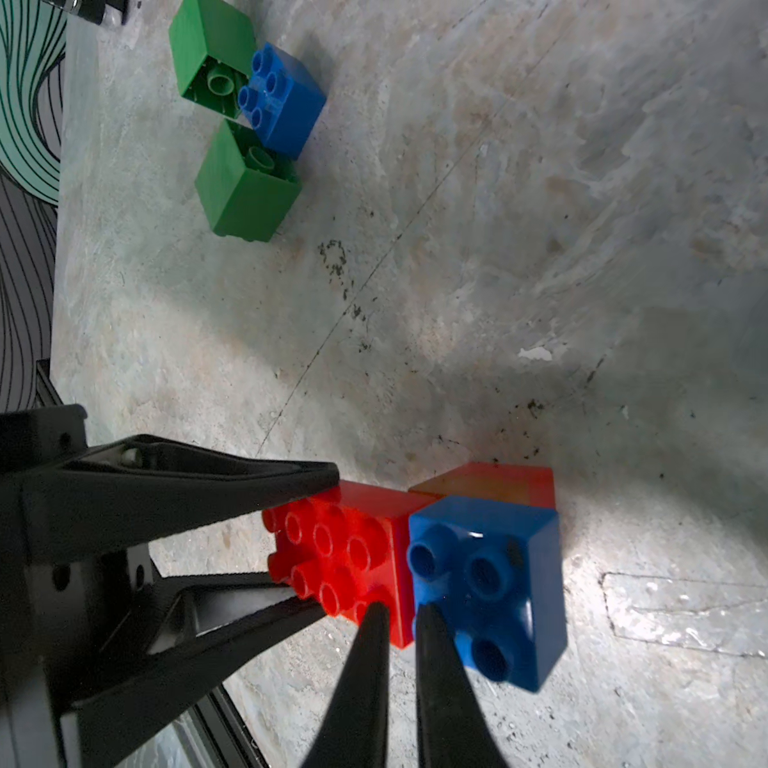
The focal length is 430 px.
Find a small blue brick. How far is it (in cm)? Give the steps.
Position in the image: (280, 97)
Opposite edges: (247, 85), (316, 119)
Apparent size = √((316 − 247)² + (119 − 85)²) = 77 px
Physical size ≈ 3.8 cm
Distance from the camera = focal length × physical size ÷ apparent size = 430 × 3.8 ÷ 77 = 21.2 cm
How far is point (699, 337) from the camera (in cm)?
11.8
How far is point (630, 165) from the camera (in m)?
0.128
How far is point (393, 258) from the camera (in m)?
0.183
